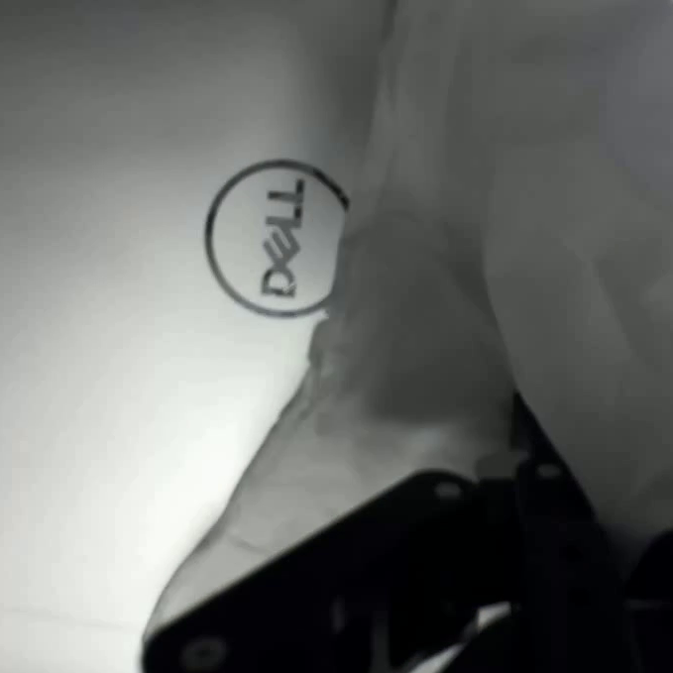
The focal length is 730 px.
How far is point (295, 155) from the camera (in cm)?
17.2
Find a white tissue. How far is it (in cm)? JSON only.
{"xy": [666, 277], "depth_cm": 11.9}
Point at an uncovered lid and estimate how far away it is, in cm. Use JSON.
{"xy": [23, 397], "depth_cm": 18.7}
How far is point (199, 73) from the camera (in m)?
0.170
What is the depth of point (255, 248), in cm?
17.7
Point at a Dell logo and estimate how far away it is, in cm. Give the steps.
Position in the image: (280, 237)
Edges: (257, 313), (286, 160)
Size in the image = √((286 - 257)² + (313 - 160)²) = 156 px
Physical size ≈ 3.8 cm
Distance = focal length × physical size / size in the image = 730 × 3.8 / 156 = 17.8 cm
